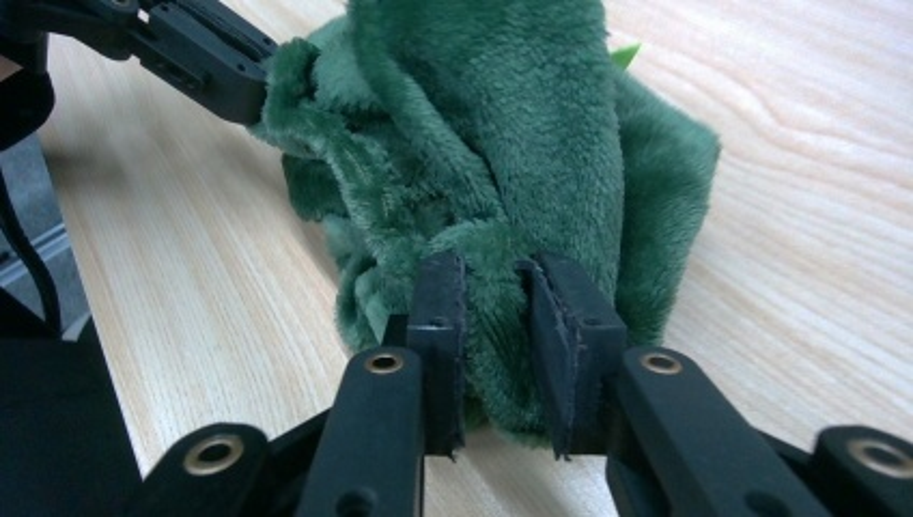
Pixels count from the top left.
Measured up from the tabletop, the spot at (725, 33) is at 0.0 centimetres.
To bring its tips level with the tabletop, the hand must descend 4.1 centimetres.
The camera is 13.9 centimetres above the tabletop.
